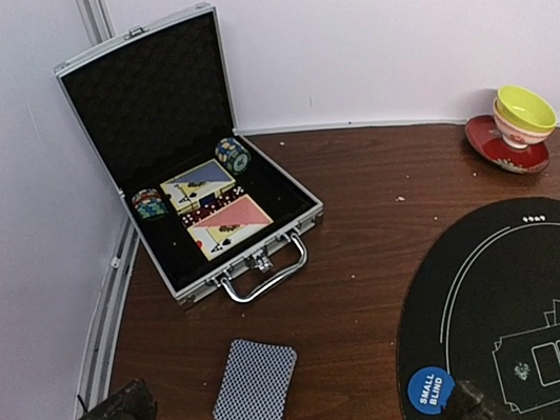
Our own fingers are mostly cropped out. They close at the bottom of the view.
How far do the fingertips need to slide left or right to match up with the metal case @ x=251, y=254? I need it in meters. -> left: 0.05
How far forward, along the gripper's axis, is the metal case from the tips of the jaws? I need it in meters. Digits only. -> 0.28
